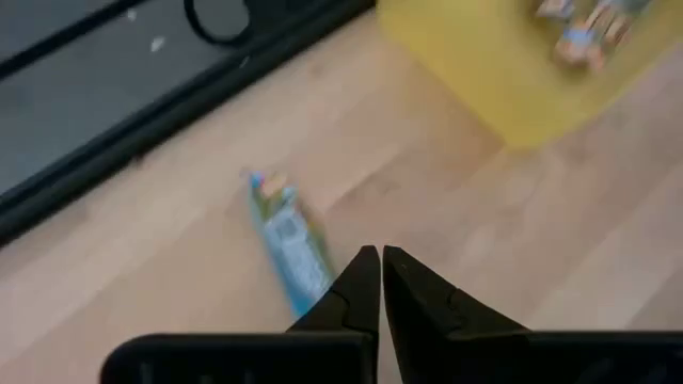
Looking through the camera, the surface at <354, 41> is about 27.9 cm away.
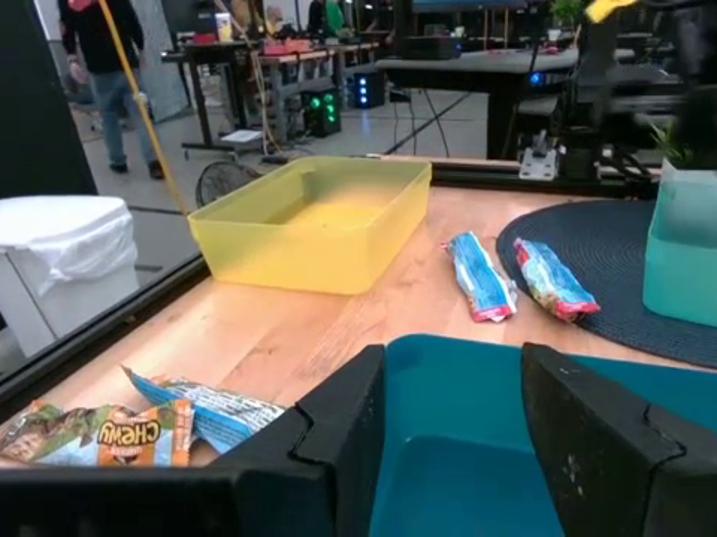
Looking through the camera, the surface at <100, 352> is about 40.5 cm away.
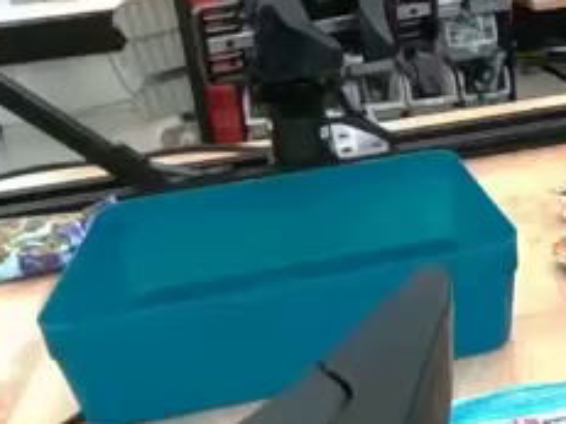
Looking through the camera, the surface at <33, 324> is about 58.3 cm away.
